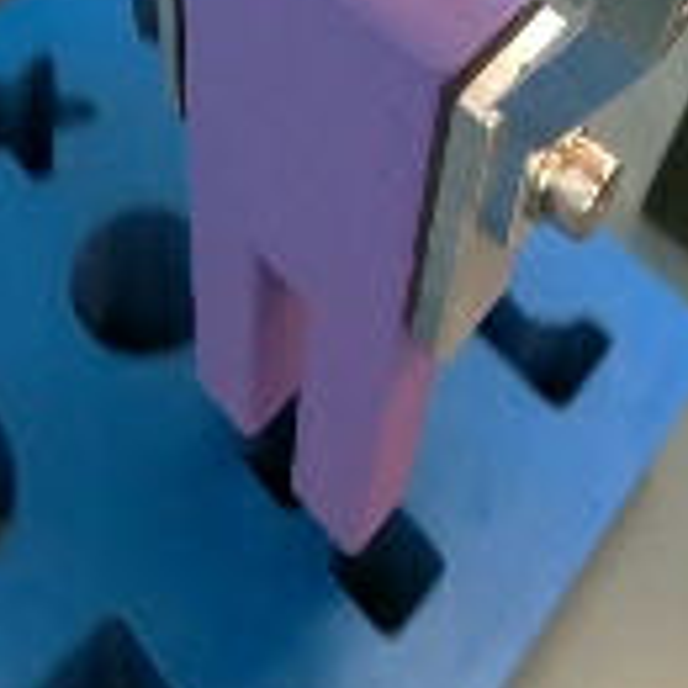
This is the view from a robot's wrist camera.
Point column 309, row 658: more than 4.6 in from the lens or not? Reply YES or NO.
YES
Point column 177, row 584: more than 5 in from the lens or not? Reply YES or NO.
YES
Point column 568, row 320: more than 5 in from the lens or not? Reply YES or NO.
YES
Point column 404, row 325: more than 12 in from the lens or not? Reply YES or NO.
NO
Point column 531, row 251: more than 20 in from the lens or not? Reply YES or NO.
NO
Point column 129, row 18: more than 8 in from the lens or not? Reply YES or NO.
YES
